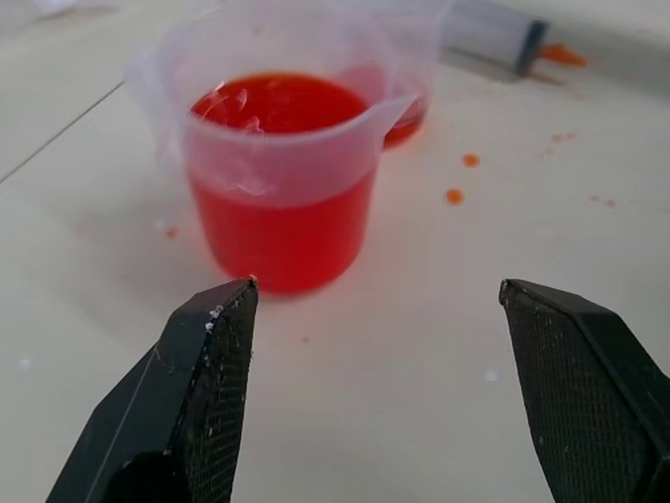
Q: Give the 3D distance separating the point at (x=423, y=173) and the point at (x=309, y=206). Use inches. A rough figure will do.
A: Best guess: 5in.
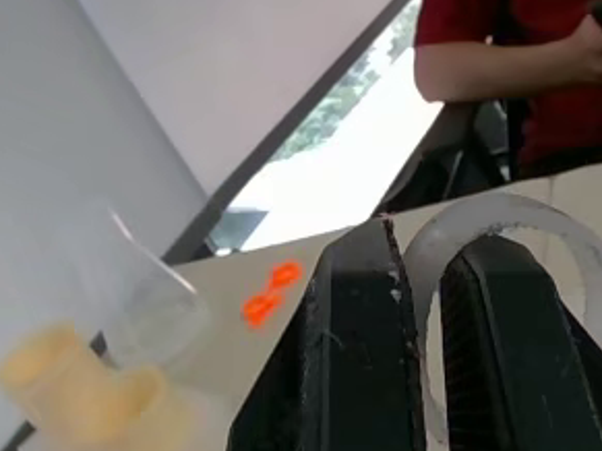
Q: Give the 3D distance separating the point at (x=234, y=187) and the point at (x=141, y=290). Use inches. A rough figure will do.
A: Best guess: 17in.
